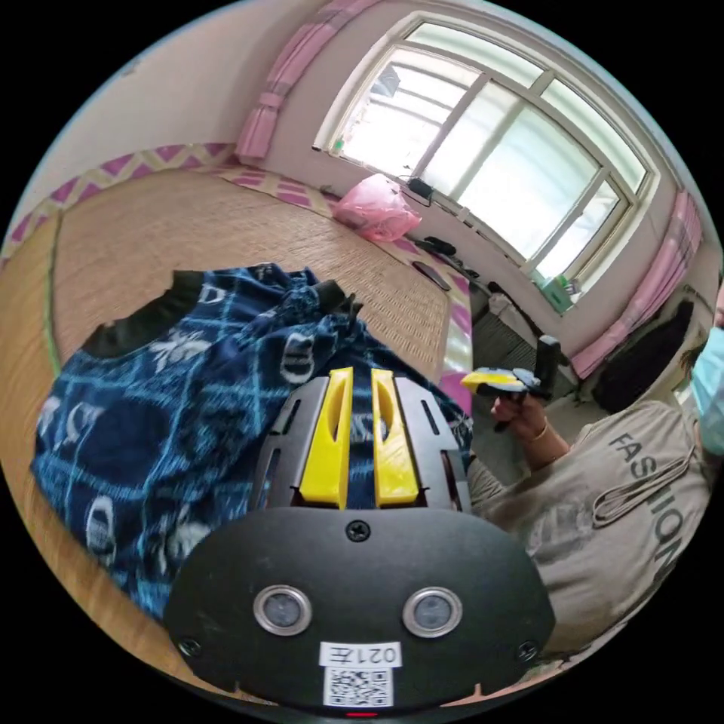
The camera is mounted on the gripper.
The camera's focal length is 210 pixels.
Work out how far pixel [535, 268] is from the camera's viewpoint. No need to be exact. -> About 99 centimetres.
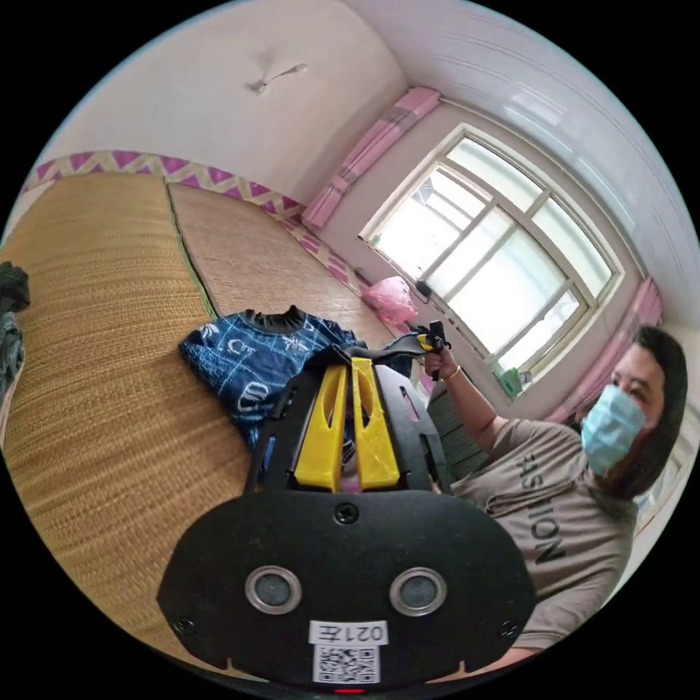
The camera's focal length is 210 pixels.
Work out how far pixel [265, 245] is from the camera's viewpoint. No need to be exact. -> About 83 centimetres.
